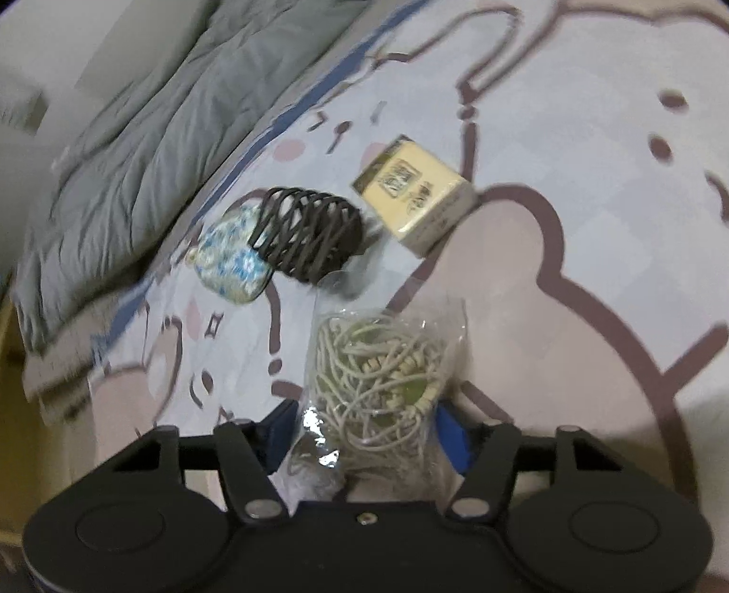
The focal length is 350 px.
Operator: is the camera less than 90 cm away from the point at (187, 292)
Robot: yes
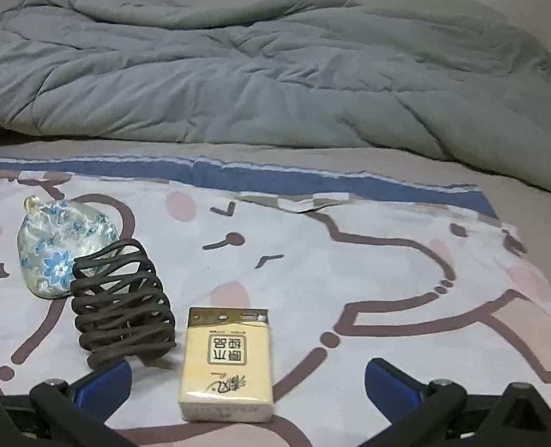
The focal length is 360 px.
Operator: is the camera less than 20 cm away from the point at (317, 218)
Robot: no
